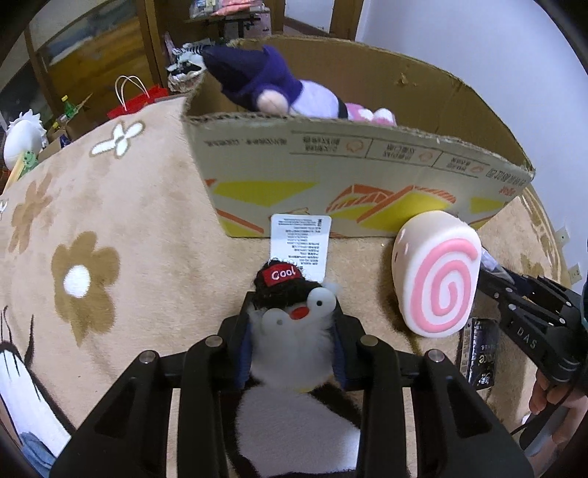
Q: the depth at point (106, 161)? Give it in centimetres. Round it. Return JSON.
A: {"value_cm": 21}
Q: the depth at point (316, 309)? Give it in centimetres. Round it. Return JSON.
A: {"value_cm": 10}
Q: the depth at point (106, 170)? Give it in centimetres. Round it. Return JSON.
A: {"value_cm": 20}
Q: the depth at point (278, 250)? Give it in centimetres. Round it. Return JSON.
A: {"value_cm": 13}
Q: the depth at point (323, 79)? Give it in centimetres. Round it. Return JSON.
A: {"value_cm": 18}
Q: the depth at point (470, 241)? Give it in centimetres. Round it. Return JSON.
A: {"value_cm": 10}
